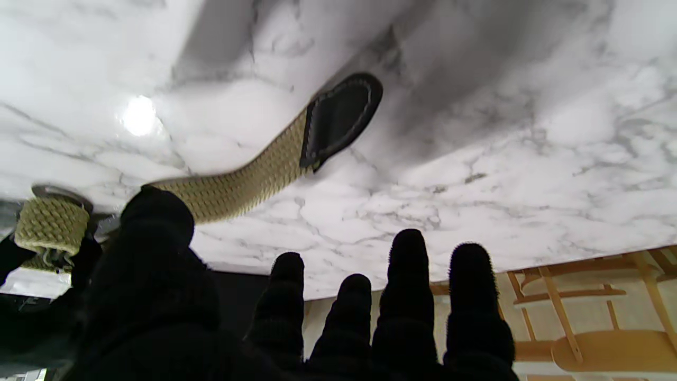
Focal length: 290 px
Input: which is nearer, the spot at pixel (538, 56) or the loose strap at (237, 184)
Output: The spot at pixel (538, 56) is nearer.
